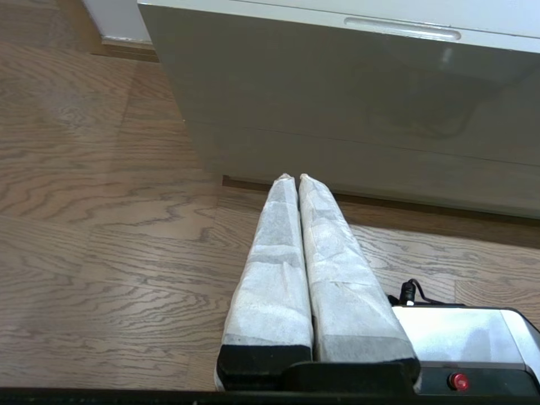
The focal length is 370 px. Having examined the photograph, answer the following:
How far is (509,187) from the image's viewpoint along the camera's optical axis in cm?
73.2

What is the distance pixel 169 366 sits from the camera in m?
0.856

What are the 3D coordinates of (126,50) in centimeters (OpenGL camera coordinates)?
(-42.4, 44.7, -108.4)

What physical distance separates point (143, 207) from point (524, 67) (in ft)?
2.776

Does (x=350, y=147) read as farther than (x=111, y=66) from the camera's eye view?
No

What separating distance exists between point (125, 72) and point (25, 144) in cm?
34.4

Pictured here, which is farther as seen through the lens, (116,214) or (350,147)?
(116,214)

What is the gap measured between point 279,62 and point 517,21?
26.0 centimetres

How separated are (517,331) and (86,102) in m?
1.170

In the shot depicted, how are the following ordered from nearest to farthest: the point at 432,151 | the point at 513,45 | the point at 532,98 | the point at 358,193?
the point at 513,45, the point at 532,98, the point at 432,151, the point at 358,193

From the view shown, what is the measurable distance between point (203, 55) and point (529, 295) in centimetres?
95.8

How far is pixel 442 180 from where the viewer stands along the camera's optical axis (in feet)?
2.446

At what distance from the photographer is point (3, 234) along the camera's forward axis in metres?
0.940

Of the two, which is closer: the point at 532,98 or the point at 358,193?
the point at 532,98

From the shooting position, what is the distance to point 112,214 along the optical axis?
3.150ft

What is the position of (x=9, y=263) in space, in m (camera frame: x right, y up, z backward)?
(-0.662, -0.155, -0.920)

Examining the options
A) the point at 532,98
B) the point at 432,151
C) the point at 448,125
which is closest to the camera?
the point at 532,98

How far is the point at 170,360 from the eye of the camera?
2.820 feet

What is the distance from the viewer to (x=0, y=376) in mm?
850

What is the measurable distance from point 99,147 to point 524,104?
0.966 m

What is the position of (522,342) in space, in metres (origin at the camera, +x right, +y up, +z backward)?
(0.442, -0.245, -0.640)

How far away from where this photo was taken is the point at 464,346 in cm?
63.8

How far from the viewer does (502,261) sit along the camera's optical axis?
0.941 m
